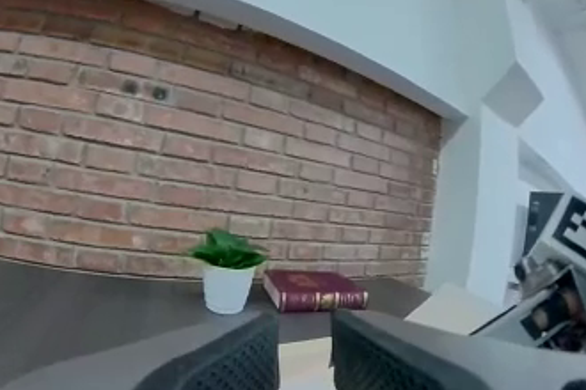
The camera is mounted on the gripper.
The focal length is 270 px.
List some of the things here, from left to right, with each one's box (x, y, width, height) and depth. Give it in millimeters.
green potted plant: [188, 229, 78, 87]; 491 mm
dark red book: [263, 269, 105, 43]; 547 mm

